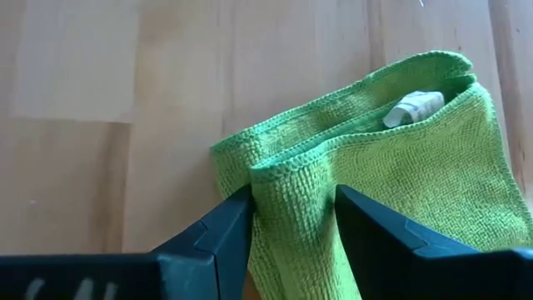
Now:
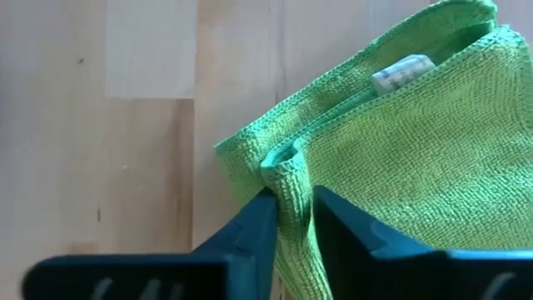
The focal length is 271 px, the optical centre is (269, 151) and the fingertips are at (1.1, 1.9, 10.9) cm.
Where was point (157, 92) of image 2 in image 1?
[86, 113]
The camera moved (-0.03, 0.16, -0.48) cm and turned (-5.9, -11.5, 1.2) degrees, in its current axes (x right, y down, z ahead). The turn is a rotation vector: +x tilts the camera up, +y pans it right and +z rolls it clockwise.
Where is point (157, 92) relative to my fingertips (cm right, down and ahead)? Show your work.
In image 1: (86, 113)
Lens distortion: small
With the camera's turn undone = (86, 113) rotated by (5.9, 11.5, -1.2) degrees = (153, 92)
Disparity in x = 153 - 157 = -4 px, too small to triangulate
Depth ≈ 13.3 cm
Right of the camera = (x - centre x) × depth / focal length = (157 - 269) × 13.3 / 271 = -5.5 cm
Down from the camera = (y - centre y) × depth / focal length = (92 - 151) × 13.3 / 271 = -2.9 cm
Offset = (right, down, depth) - fingertips = (-5.5, -2.9, 13.3) - (1.1, 1.9, 10.9) = (-6.6, -4.8, 2.4) cm
Between the fingers? no
